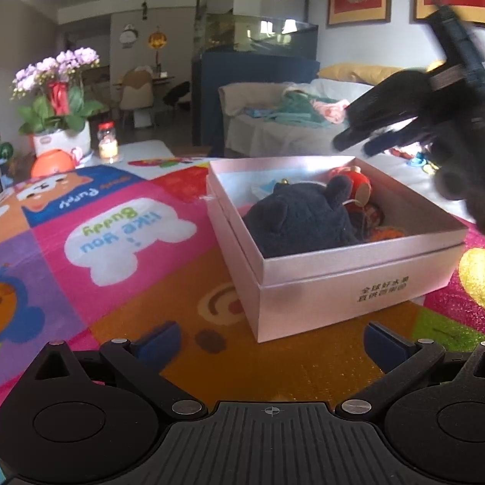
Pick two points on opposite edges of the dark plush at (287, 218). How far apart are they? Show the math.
Physical size ~ 7.5 cm
Endpoints: (245, 224), (346, 210)
Size in the image = sqrt((346 - 245)**2 + (224 - 210)**2) = 102 px
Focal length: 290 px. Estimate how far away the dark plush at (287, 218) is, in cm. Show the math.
Depth = focal length * physical size / size in the image = 290 * 7.5 / 102 = 21.3 cm
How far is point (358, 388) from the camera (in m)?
0.164
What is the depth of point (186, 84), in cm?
343.6
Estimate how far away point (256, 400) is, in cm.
15.6
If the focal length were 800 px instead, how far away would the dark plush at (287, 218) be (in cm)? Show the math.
Depth = focal length * physical size / size in the image = 800 * 7.5 / 102 = 58.8 cm
